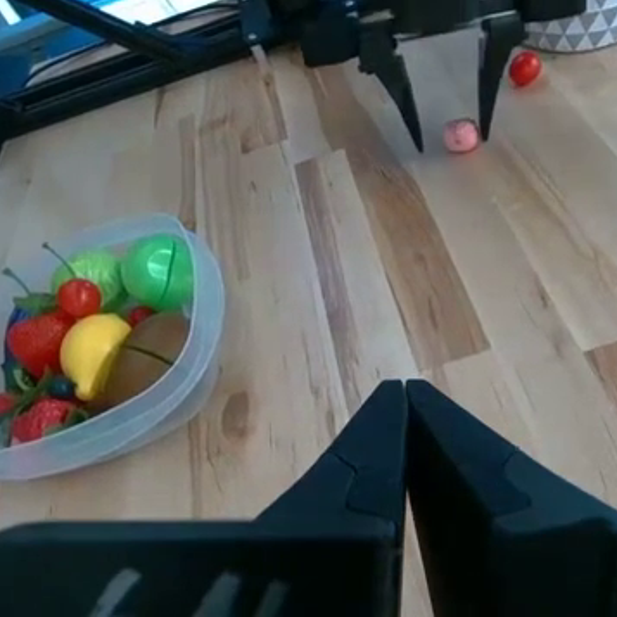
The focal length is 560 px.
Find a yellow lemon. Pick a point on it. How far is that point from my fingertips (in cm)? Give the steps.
Where the fingertips would meet: at (410, 405), depth ≈ 10.9 cm
Yellow lemon: at (97, 332), depth ≈ 32.8 cm
Ahead = object depth - fingertip depth = 32.8 - 10.9 = 21.9 cm
Right of the fingertips ≈ -16.2 cm
Down from the fingertips ≈ -0.5 cm
Distance = sqrt(ahead^2 + right^2 + down^2) = sqrt(21.9^2 + (-16.2)^2 + (-0.5)^2) = 27.2 cm
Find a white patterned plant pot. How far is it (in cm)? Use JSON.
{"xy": [585, 31], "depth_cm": 46.8}
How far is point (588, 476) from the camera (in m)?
0.266
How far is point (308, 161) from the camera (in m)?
0.476
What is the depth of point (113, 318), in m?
0.339
